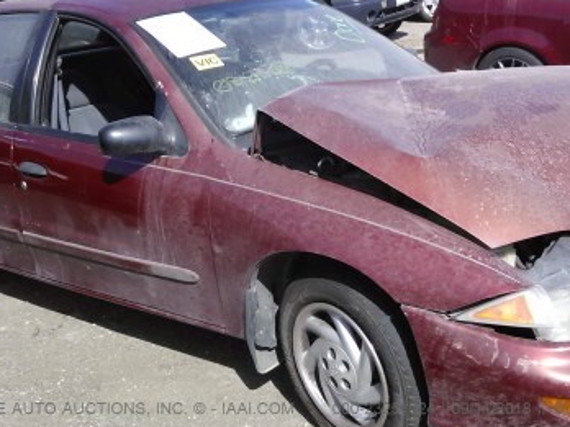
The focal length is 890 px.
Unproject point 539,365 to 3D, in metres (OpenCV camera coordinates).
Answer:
(0.72, 0.43, 2.50)

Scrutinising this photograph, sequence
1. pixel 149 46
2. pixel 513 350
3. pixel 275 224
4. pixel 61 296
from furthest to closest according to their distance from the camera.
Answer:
pixel 61 296, pixel 149 46, pixel 275 224, pixel 513 350

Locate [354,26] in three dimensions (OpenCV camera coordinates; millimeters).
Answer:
(341, -913, 4349)

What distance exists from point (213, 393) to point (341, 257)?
1114 millimetres

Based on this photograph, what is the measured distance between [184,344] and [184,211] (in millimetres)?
969

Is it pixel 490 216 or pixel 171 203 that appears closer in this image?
pixel 490 216

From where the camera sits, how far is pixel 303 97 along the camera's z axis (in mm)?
3193

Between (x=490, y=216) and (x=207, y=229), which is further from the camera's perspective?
(x=207, y=229)

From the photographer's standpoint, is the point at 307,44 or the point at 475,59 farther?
the point at 475,59

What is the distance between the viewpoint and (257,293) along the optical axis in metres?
3.23

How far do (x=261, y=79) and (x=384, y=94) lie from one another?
57 centimetres

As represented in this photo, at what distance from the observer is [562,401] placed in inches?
98.8

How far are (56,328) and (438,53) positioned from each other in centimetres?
441

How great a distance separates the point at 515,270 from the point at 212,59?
1.60m

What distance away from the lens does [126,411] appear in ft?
11.8

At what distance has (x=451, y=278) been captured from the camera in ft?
8.61

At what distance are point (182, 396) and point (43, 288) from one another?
1581mm

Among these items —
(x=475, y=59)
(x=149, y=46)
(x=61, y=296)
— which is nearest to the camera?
(x=149, y=46)

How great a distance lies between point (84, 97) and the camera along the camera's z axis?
427 centimetres

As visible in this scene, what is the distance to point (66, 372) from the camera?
3942 millimetres

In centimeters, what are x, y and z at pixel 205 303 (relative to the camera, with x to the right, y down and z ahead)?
(-30, 34, 343)

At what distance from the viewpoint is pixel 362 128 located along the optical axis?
298 cm

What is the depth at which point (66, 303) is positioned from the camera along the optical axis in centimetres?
468
